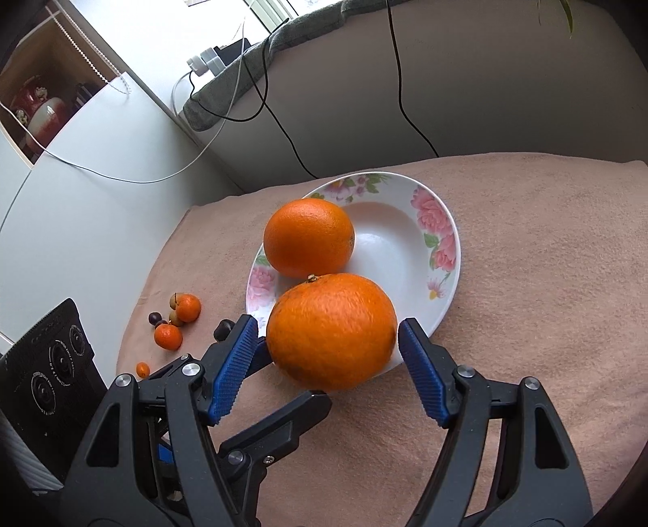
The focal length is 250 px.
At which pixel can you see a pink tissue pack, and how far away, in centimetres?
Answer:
no pink tissue pack in view
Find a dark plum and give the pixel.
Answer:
(155, 317)
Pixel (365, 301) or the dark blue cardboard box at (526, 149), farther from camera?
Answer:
can't see any dark blue cardboard box
